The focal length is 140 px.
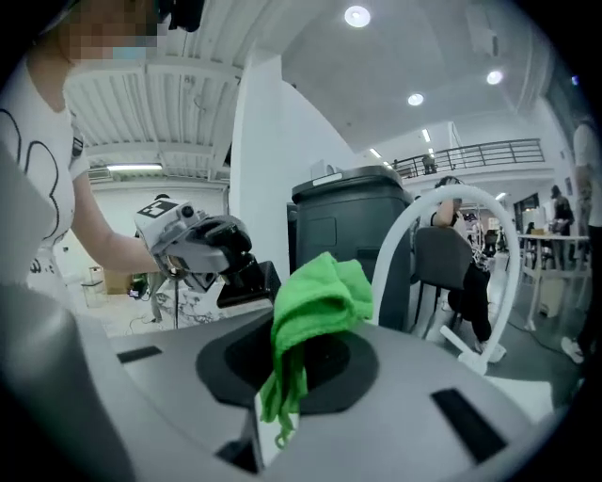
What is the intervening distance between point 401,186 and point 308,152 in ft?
5.944

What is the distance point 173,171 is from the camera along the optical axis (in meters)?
2.625

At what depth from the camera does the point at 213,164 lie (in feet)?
7.961

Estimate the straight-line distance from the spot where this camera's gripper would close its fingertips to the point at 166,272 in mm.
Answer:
174

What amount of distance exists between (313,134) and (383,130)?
3.969m

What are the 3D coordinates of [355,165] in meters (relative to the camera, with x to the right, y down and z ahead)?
(1.304, -1.621, 2.728)

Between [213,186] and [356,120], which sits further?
[356,120]

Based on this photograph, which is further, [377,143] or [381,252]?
[377,143]

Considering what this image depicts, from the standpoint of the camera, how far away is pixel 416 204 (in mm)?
118

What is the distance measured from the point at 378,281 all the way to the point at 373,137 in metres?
6.340

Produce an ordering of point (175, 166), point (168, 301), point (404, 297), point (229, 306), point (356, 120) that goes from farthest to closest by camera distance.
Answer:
point (356, 120) → point (175, 166) → point (168, 301) → point (404, 297) → point (229, 306)

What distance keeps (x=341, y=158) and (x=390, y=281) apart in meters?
2.648

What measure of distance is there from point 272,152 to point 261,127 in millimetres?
151

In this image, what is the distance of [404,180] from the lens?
379.5 centimetres

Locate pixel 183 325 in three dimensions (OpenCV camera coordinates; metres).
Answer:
(-0.636, 0.489, 0.620)

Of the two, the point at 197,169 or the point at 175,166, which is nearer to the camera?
the point at 175,166

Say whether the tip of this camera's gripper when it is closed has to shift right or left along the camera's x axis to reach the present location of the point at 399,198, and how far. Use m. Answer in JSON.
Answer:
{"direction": "right", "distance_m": 0.405}

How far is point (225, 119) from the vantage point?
1.371 metres

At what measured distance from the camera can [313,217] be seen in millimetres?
649

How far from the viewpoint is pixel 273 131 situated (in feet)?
2.108

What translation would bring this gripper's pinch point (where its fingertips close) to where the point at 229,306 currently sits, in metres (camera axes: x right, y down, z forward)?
(-0.061, 0.016, 0.026)

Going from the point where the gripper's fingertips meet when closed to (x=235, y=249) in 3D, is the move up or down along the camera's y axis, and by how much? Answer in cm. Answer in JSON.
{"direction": "up", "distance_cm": 4.3}

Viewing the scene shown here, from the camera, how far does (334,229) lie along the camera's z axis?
0.582 m

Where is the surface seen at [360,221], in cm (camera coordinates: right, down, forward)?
(25.4, -7.1, 51.5)

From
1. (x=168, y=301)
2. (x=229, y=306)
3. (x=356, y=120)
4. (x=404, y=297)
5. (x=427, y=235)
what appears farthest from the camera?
(x=356, y=120)

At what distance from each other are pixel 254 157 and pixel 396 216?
645mm

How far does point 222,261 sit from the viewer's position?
12.1 cm
